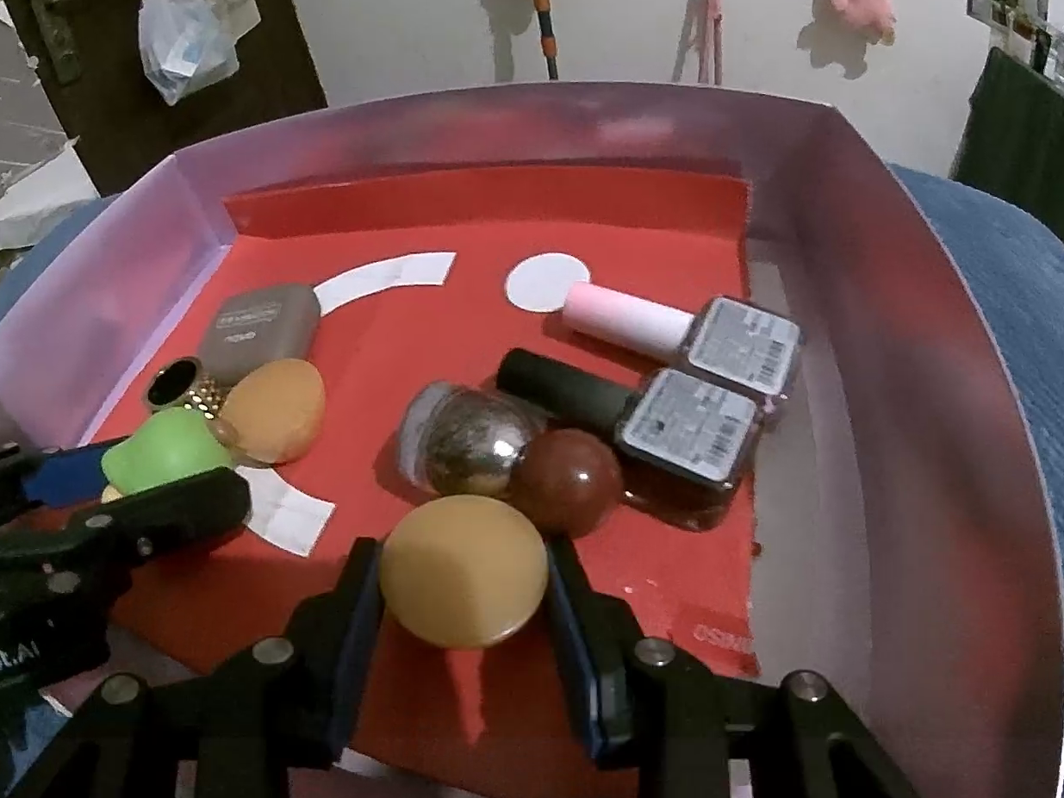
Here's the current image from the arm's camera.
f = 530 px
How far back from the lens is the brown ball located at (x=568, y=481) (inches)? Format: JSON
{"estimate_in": 5}
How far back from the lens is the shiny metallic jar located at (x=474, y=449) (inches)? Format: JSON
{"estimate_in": 5}
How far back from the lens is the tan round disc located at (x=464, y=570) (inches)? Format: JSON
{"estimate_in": 4}
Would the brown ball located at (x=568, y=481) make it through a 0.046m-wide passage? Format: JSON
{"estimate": true}
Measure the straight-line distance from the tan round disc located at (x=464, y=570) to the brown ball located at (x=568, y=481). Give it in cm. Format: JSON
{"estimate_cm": 3}
